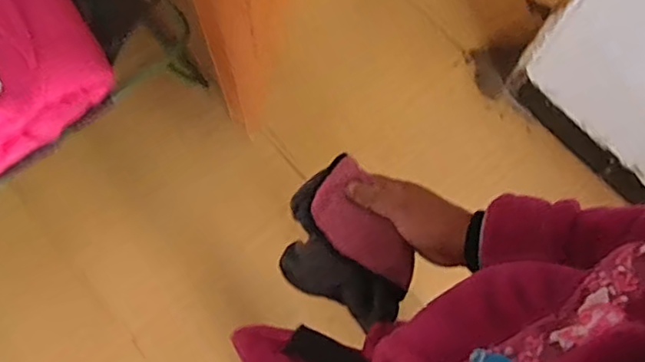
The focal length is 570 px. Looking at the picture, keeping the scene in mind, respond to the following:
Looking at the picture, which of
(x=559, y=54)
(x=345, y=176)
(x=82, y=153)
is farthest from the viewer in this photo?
(x=82, y=153)

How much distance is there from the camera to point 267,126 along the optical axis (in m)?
1.514

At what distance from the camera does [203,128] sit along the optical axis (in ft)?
5.075

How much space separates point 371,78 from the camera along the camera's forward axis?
5.166 ft

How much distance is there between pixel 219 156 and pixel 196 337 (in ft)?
1.652

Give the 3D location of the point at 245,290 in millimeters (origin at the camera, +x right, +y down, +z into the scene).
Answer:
(-215, 304, 1574)

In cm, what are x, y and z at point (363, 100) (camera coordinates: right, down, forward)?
(11.5, -22.6, 157.9)

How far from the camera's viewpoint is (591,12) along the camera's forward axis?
1187 mm

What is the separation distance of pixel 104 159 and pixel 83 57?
36.0 centimetres

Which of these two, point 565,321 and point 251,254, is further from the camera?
point 251,254

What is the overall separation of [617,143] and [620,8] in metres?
0.387

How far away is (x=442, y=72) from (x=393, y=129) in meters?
0.215

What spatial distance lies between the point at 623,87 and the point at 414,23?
1.942 feet

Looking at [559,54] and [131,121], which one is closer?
[559,54]

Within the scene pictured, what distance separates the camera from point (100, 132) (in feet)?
5.026

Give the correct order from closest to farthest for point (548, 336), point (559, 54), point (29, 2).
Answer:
point (548, 336) → point (29, 2) → point (559, 54)

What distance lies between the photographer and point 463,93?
1.594 metres

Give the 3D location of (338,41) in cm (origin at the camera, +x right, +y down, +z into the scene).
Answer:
(4.3, -38.2, 154.4)

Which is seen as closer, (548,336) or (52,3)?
(548,336)

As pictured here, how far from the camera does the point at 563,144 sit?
4.998 feet

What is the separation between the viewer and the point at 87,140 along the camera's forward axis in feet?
5.036

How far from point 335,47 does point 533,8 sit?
658 mm

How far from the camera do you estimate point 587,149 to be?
148.7 centimetres
